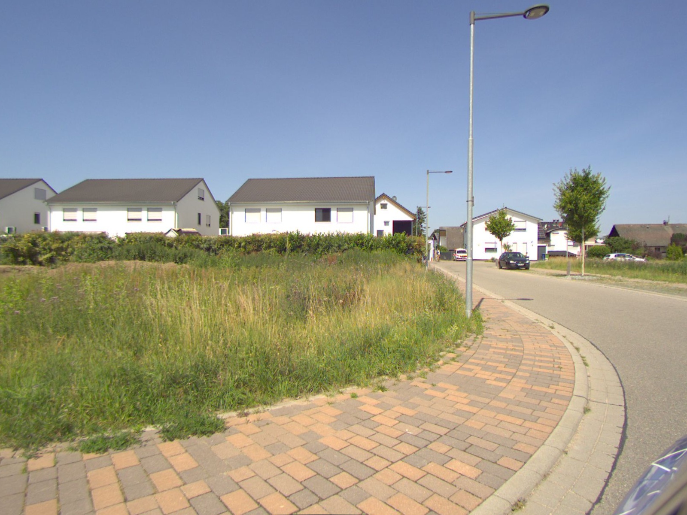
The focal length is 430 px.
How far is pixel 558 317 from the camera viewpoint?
9.83 metres

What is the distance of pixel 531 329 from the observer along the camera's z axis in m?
8.21

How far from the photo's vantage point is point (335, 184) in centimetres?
4442

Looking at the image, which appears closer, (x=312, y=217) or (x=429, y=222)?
(x=429, y=222)

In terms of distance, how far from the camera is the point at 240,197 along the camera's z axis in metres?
41.8

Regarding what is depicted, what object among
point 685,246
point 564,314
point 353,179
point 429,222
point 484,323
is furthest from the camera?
point 685,246

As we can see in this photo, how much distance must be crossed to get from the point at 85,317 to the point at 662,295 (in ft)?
51.2

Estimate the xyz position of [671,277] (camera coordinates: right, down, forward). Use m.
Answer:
(14.92, 0.89, 20.22)

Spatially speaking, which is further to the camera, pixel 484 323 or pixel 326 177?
pixel 326 177

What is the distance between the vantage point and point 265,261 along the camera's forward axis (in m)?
23.7

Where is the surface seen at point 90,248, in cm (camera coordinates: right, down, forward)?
(-1780, -61, 2909)

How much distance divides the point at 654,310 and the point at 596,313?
4.75 feet

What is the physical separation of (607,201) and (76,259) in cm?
3264

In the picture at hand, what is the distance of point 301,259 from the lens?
2528 centimetres

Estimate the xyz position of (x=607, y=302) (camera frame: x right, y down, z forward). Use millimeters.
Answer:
(7269, 1202, 12145)

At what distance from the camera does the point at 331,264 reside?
2279cm

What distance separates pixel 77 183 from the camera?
47.5 m

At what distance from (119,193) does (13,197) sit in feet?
42.0

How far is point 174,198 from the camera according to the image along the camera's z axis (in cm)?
4211

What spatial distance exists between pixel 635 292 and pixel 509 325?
29.9 ft

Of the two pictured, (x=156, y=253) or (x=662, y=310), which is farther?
(x=156, y=253)

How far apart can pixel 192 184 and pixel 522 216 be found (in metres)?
45.0

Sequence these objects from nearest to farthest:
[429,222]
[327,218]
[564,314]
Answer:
[564,314], [429,222], [327,218]
